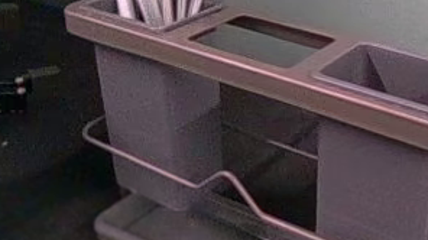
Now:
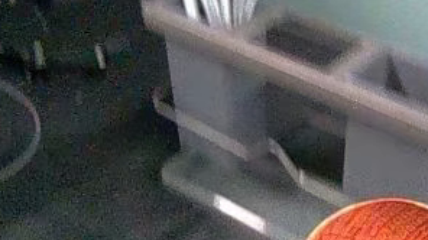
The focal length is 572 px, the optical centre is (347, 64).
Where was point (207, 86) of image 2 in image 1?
[145, 104]
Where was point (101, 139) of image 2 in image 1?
[26, 188]
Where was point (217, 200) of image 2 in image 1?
out of view
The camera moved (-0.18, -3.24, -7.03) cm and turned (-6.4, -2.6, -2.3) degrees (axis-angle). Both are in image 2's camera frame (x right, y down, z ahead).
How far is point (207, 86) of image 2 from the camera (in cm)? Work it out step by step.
In image 1: (145, 104)
Lens distortion: small
Without the rotation = (145, 104) rotated by (6.4, 2.6, 2.3) degrees = (174, 32)
Parallax in y = 32 − 86 = -54 px
Pixels from centre = 32 − 64 = -32 px
Depth = (focal length × move down − pixels from centre × move ahead) ÷ parallax = (572 × (-3.24) − (-32) × (-7.03)) ÷ (-54) = (-1853.28 − 224.96) ÷ (-54) = -2078.24 ÷ (-54) = 38.5 cm
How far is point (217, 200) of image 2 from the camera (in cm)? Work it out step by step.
In image 1: out of view, so can't triangulate
Depth by eye ≈ 43.2 cm
